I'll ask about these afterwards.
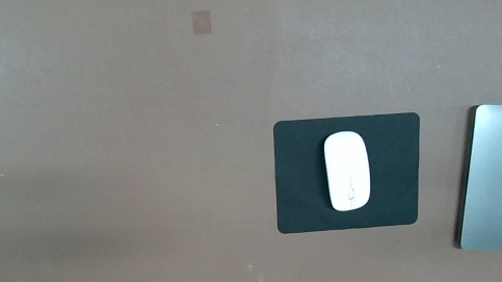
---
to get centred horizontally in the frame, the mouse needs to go left.
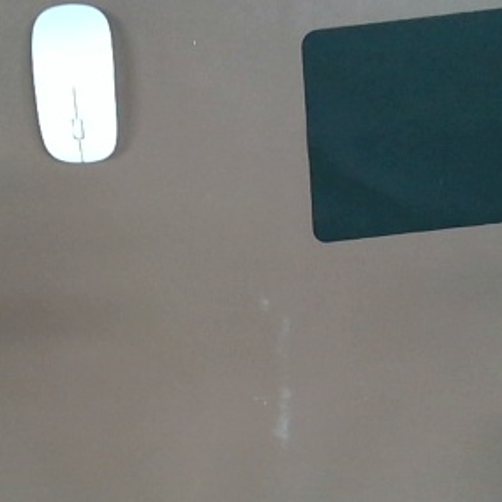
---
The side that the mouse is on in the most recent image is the left.
